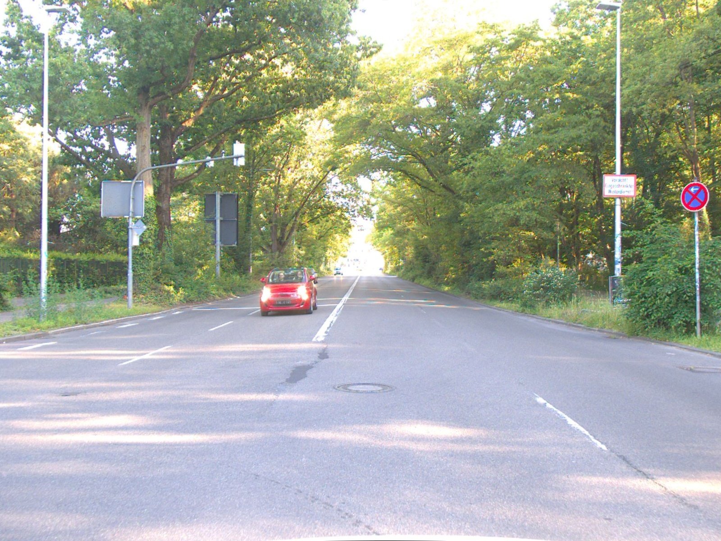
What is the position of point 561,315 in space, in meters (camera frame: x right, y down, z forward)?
(6.28, 1.35, 22.56)

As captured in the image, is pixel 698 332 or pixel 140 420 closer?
pixel 140 420

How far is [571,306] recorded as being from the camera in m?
23.9

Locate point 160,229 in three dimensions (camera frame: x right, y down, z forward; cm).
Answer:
(-919, -180, 3373)

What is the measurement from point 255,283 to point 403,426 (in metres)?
47.7

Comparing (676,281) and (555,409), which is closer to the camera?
(555,409)

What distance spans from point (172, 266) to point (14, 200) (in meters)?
26.4

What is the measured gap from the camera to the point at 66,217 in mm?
58855

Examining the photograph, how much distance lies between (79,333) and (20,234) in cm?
3795

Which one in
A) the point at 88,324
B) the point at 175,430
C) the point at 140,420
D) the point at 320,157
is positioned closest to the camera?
the point at 175,430

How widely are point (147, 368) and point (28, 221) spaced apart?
162 ft

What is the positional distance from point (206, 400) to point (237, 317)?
15693 millimetres

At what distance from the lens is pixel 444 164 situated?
47632mm

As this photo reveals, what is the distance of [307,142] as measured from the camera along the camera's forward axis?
6673cm

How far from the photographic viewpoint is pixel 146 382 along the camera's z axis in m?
9.90

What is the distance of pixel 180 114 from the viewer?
3552 centimetres

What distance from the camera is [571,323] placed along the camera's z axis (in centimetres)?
2075

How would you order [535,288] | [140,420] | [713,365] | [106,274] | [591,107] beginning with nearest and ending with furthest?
[140,420] < [713,365] < [535,288] < [591,107] < [106,274]

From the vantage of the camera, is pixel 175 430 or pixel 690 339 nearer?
pixel 175 430

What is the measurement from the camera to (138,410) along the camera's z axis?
7.95 m

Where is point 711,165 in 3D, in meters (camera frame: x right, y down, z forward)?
(19.81, -5.65, 40.50)

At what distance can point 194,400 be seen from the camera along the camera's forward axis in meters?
8.35

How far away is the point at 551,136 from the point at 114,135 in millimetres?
19468
